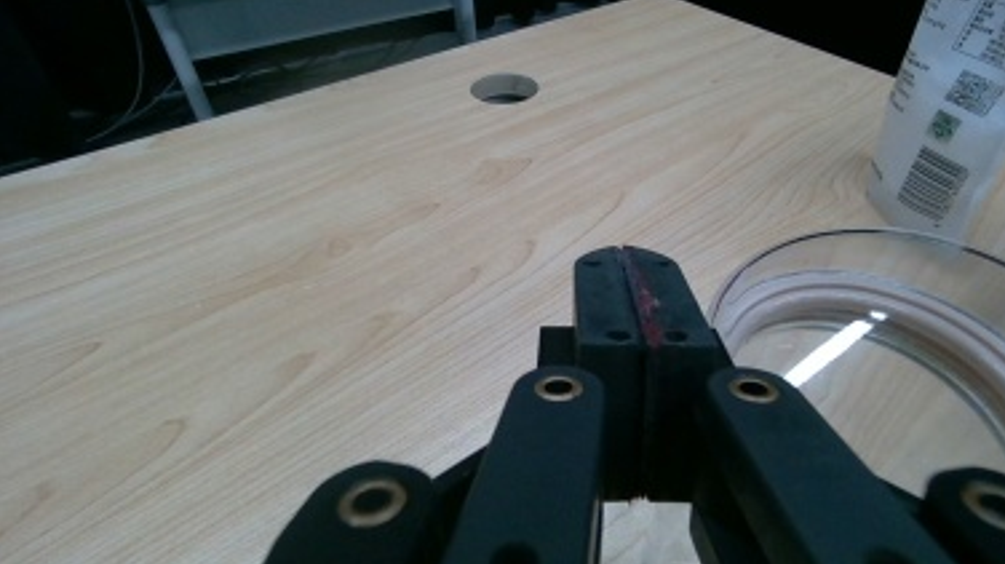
How wide do my fingers need to spread to hold the barcode at (936, 177), in centimeters?
2.3 centimeters
